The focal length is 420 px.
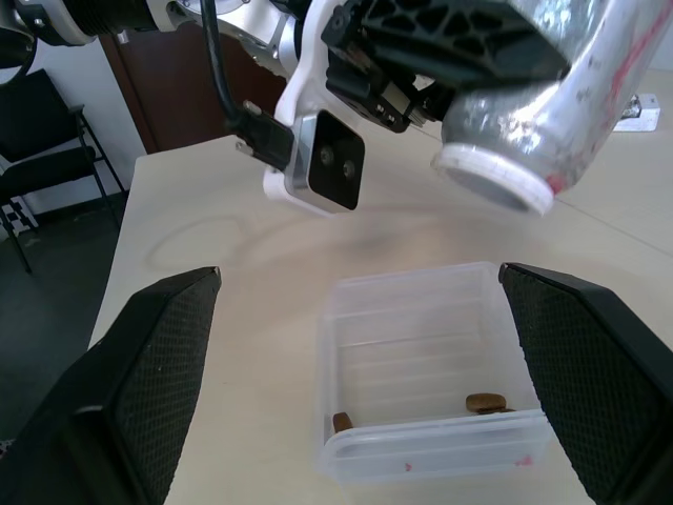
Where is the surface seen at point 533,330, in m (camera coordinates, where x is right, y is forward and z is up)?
(0.042, 0.086, -0.016)

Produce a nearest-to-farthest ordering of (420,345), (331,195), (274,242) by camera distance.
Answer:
(331,195) < (420,345) < (274,242)

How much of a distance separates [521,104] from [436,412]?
15.2cm

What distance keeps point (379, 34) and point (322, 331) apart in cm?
17.9

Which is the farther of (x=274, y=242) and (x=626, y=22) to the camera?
(x=274, y=242)

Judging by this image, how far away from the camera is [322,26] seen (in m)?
0.182

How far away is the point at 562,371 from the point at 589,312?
1.4cm

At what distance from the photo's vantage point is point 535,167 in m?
0.125

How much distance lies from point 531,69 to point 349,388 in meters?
0.175

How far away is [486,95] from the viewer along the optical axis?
126mm

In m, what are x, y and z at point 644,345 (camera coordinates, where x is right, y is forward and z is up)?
(0.047, 0.061, -0.014)

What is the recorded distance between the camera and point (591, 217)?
13.01 inches

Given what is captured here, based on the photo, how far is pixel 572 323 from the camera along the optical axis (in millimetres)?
72

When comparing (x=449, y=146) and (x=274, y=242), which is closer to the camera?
(x=449, y=146)

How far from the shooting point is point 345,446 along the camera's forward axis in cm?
17.1

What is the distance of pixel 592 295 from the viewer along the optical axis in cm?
7.1

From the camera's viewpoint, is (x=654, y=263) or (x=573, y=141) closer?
(x=573, y=141)

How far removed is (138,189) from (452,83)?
19.57 inches

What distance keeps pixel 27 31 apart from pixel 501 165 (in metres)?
0.297

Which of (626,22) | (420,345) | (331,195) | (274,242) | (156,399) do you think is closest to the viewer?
(156,399)

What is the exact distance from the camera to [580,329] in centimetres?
7.0

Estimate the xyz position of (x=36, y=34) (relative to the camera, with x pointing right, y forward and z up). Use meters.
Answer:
(-0.187, 0.258, 0.137)

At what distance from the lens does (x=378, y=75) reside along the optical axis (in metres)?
0.169
